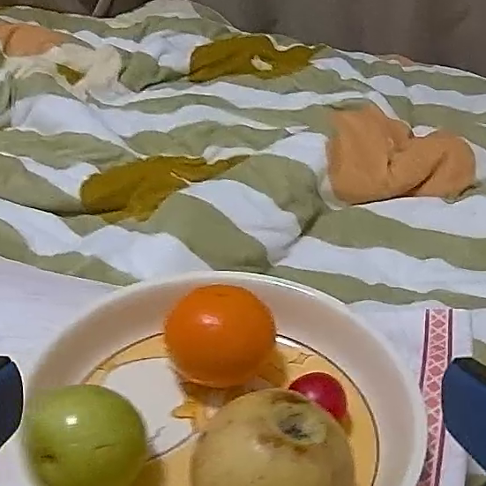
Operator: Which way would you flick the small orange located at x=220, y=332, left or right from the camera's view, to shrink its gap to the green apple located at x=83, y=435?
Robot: Left
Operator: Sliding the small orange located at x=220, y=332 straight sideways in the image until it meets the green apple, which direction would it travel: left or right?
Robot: Left
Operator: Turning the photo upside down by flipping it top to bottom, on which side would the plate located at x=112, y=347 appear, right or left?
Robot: Left
